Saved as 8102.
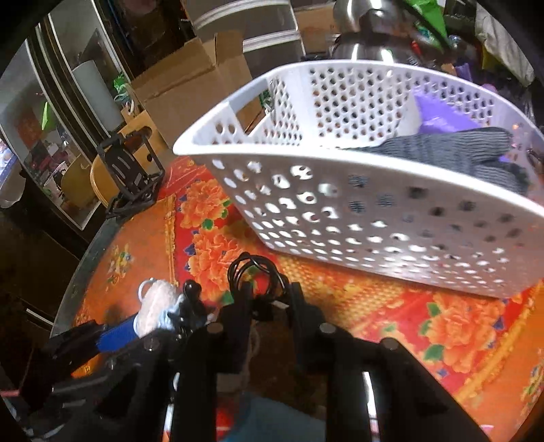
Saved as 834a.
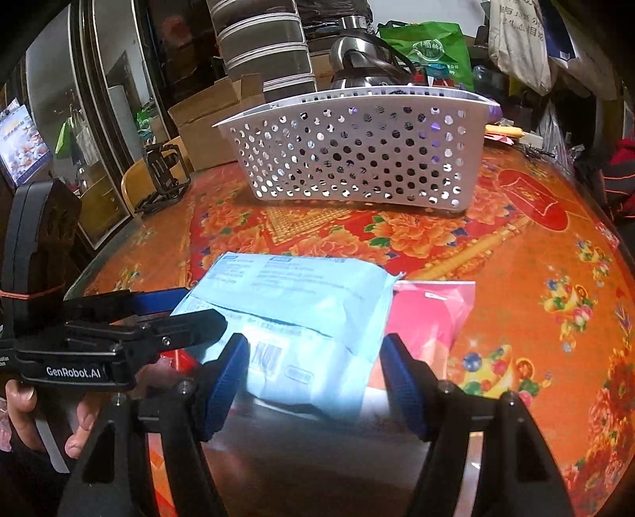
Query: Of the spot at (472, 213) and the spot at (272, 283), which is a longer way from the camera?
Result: spot at (472, 213)
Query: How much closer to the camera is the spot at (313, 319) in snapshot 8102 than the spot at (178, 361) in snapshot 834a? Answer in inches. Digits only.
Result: 2.9
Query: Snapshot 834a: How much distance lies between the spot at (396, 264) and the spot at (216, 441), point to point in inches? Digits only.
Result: 7.5
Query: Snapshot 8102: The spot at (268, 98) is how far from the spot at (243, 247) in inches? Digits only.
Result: 6.1
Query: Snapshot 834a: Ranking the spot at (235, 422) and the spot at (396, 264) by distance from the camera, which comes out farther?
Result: spot at (396, 264)
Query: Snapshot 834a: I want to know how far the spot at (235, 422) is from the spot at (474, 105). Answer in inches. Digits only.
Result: 11.1
